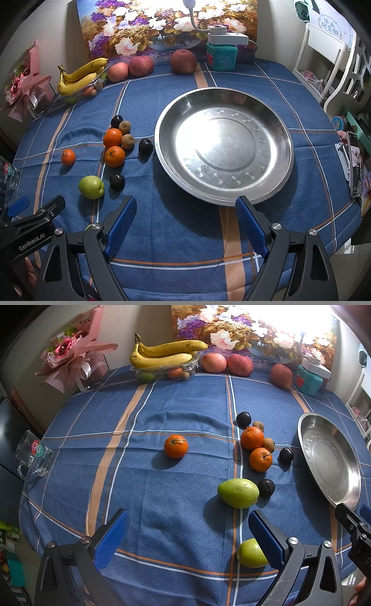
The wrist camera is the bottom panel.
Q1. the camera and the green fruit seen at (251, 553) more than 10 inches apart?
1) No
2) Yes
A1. 1

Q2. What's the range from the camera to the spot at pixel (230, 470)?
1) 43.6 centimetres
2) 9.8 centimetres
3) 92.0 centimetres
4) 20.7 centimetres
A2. 4

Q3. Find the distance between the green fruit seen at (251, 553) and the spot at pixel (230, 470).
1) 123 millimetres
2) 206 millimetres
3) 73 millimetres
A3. 1

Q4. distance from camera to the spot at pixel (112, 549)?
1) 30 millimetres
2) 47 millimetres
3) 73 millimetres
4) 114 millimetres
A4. 3

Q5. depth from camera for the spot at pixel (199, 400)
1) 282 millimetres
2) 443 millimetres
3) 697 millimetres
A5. 1

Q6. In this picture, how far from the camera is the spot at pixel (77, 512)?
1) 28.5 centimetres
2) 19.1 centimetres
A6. 2

